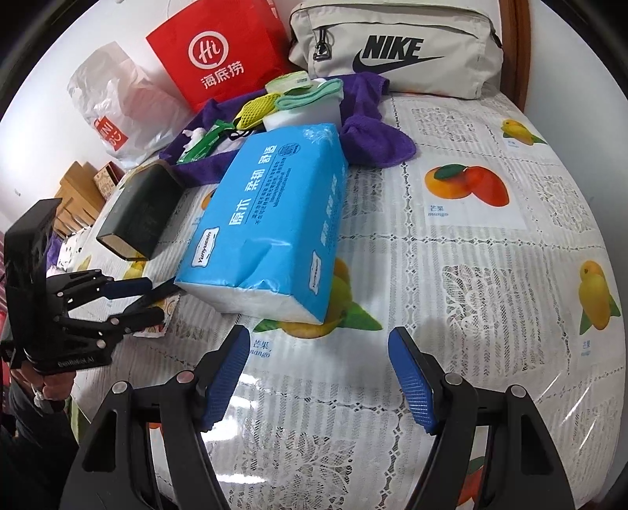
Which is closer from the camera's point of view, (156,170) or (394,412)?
(394,412)

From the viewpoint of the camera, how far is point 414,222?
17.6 cm

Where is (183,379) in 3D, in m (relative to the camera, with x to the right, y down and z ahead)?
(-0.048, 0.040, 0.069)

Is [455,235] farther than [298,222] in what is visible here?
Yes

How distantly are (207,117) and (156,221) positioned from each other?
26.7 cm

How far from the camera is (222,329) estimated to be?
0.566 feet

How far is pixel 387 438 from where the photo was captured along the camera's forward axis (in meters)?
0.111

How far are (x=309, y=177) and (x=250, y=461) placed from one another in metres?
0.194

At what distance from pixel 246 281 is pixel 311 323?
56 millimetres

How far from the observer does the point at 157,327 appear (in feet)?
0.619

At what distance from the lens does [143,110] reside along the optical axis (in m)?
0.320

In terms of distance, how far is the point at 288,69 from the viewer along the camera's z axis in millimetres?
334

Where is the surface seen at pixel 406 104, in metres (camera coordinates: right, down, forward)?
(0.122, -0.228, 0.267)

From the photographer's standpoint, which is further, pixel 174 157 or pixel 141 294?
pixel 174 157

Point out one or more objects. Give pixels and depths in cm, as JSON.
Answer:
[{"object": "fruit-print desk", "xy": [490, 274], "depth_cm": 14.0}, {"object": "dark green rectangular tin", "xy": [139, 212], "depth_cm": 21.9}, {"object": "blue plastic tissue pack", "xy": [271, 219], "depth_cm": 13.2}]

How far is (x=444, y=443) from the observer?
0.149 ft

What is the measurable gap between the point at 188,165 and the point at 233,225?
19.2 cm

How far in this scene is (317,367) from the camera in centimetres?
14.3
